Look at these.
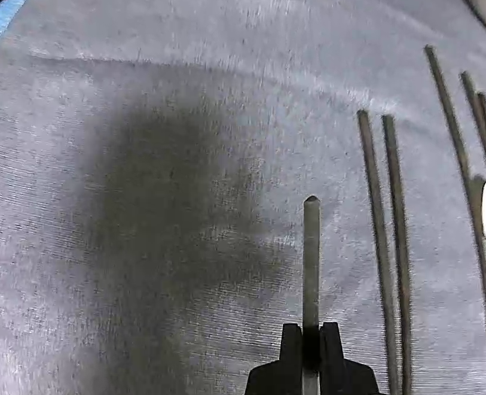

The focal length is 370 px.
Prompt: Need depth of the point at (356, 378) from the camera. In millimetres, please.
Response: 87 millimeters from the camera.

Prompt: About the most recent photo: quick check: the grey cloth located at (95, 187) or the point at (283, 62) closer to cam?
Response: I'd say the grey cloth located at (95, 187).

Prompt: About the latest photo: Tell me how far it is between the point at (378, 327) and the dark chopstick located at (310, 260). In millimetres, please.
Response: I get 114 millimeters.

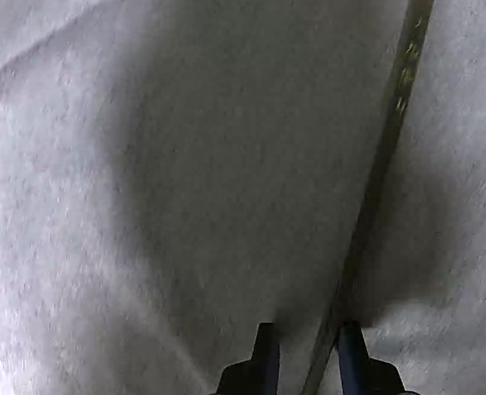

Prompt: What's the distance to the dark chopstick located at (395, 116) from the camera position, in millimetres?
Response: About 83 millimeters.

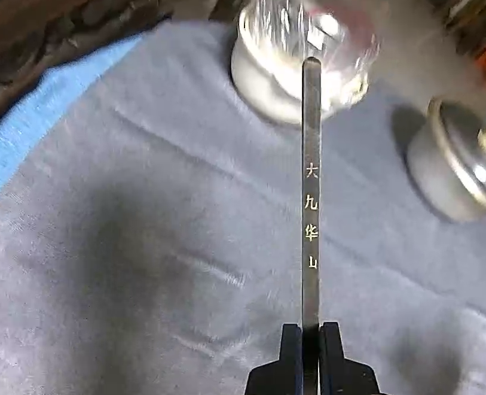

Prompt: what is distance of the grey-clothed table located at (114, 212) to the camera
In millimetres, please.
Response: It's about 334 millimeters away.

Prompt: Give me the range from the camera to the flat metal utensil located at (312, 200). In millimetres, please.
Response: Looks like 112 millimeters.

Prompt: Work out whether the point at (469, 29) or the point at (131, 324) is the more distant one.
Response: The more distant is the point at (469, 29).

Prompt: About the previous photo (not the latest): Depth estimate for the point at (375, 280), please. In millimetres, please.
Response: Around 88 millimeters.

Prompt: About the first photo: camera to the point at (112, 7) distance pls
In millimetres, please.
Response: 247 millimeters from the camera.

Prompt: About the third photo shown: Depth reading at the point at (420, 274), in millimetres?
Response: 458 millimeters or so.

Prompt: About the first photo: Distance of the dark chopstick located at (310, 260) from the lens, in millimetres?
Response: Depth: 115 millimeters.

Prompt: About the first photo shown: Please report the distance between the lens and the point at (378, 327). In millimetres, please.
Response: Roughly 196 millimeters from the viewpoint.

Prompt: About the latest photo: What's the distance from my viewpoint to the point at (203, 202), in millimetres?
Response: 380 millimeters.

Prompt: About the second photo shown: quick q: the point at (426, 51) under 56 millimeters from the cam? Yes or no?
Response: No

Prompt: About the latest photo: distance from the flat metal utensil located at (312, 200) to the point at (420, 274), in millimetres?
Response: Roughly 425 millimeters in a straight line.

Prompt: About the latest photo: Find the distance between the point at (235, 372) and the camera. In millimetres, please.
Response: The depth is 303 millimeters.

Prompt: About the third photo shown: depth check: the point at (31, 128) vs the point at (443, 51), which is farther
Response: The point at (443, 51) is the farther one.

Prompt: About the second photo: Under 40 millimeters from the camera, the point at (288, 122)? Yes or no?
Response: No

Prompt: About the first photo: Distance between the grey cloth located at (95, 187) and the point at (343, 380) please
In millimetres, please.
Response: Estimated: 170 millimeters.

